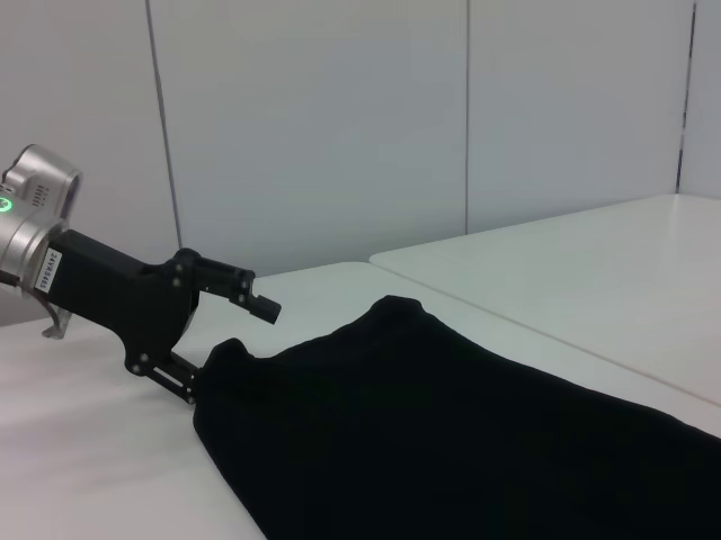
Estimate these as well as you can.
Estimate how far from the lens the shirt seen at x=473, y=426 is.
16.8 in
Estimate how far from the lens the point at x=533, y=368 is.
19.7 in
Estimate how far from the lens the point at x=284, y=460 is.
15.5 in
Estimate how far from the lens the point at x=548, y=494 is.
14.2 in
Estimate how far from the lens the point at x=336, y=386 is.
18.9 in
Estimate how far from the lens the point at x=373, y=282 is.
28.8 in
